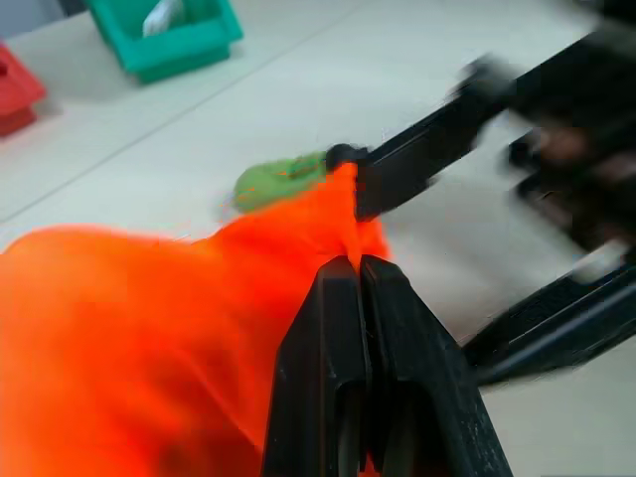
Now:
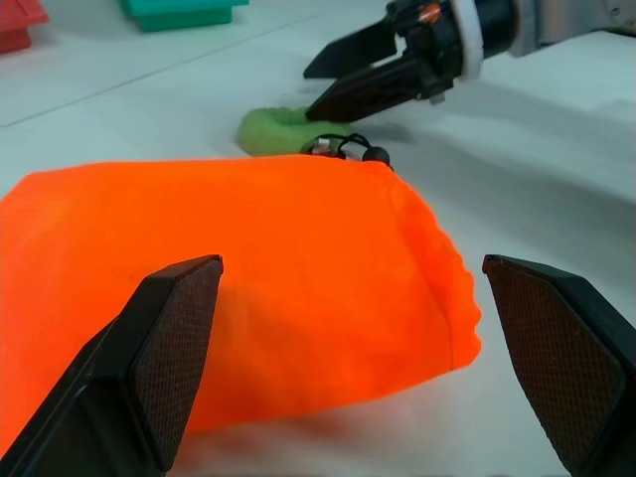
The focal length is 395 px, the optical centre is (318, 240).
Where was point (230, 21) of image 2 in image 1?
[228, 56]
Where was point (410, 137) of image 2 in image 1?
hidden
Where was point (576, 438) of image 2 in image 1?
on the gripper
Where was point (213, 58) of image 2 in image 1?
[211, 104]
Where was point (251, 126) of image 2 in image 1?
[249, 188]
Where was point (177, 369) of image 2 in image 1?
on the gripper
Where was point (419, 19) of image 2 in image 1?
moved
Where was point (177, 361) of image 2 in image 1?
on the gripper
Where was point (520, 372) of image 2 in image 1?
on the gripper
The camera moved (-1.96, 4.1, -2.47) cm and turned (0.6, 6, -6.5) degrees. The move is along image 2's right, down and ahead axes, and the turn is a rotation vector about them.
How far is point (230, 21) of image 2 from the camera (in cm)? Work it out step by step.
Same point in image 1: (228, 56)
Lens distortion: small
Corrected for the turn = (228, 56) rotated by (-0.6, -6, 6.5) degrees = (206, 45)
Parallax in x = 206 - 230 = -24 px
Pixels from centre = 206 - 318 = -112 px
Depth = (focal length * move right - pixels from centre * move ahead) / parallax = (395 * (-1.96) - (-112) * (-2.47)) / (-24) = (-774.2 - 276.64) / (-24) = -1050.84 / (-24) = 43.8 cm
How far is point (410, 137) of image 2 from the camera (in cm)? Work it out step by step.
Same point in image 1: hidden, so can't triangulate
Depth ≈ 29.2 cm
